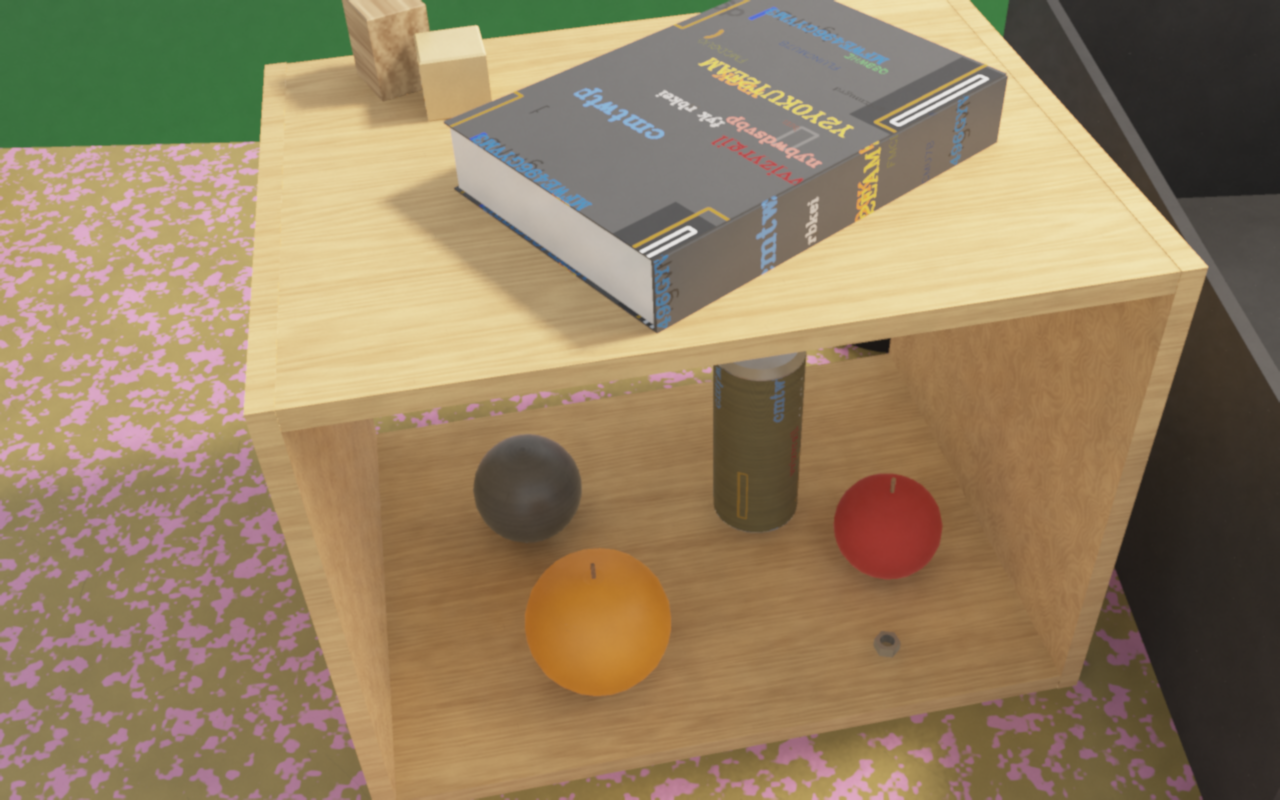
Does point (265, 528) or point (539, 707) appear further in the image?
point (265, 528)

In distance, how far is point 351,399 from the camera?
0.488m

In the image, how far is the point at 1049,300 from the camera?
523mm

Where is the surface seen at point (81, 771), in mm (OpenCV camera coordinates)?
(-307, 204, 703)

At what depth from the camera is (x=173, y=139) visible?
8.566 feet

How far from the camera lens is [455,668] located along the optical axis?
0.731m

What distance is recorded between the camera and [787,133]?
1.810 ft

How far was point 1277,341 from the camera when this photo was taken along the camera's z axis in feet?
3.045

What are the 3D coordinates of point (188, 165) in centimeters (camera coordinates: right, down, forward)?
(-41.6, -21.6, 117.9)

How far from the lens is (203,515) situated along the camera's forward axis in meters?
0.845

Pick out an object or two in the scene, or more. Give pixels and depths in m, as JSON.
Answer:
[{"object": "can", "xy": [757, 440], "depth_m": 0.740}]

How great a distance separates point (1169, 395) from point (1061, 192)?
17.4cm

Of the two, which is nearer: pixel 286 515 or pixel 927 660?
pixel 286 515

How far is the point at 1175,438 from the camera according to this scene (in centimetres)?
68.1

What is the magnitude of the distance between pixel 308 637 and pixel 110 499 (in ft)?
0.649

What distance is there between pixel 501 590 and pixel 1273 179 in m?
0.734

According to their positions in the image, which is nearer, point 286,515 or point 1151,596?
point 286,515

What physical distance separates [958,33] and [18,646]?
0.651 m
